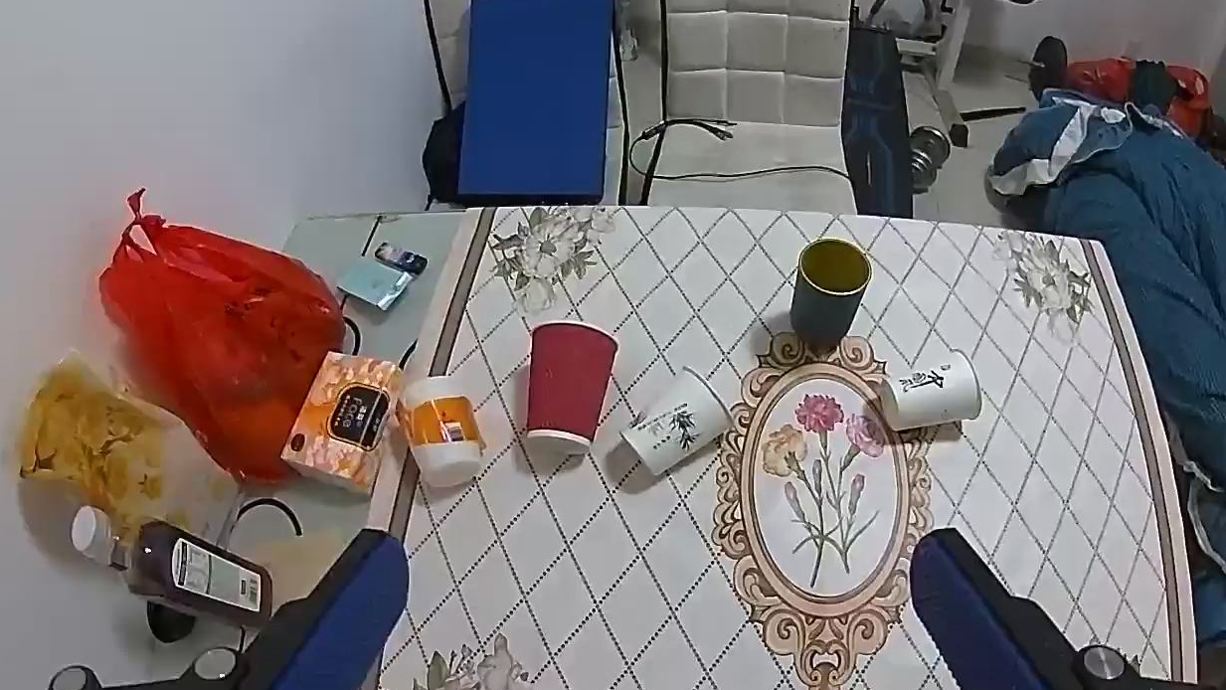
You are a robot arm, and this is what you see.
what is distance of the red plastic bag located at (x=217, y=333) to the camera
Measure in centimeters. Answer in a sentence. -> Measured from the camera, the red plastic bag located at (x=217, y=333) is 50.5 centimeters away.
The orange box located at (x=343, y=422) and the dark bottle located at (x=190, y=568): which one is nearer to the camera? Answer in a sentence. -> Weighing the orange box located at (x=343, y=422) against the dark bottle located at (x=190, y=568) for camera distance, the nearer is the dark bottle.
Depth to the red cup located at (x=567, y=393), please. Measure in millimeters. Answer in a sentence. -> Along the camera's viewing axis, the red cup located at (x=567, y=393) is 558 millimeters out.
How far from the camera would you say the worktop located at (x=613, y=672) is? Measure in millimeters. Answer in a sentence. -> Looking through the camera, the worktop located at (x=613, y=672) is about 480 millimeters away.
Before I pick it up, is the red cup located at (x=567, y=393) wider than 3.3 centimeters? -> Yes.
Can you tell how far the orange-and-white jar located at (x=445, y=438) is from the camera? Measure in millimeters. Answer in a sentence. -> The camera sees the orange-and-white jar located at (x=445, y=438) at a depth of 539 millimeters.
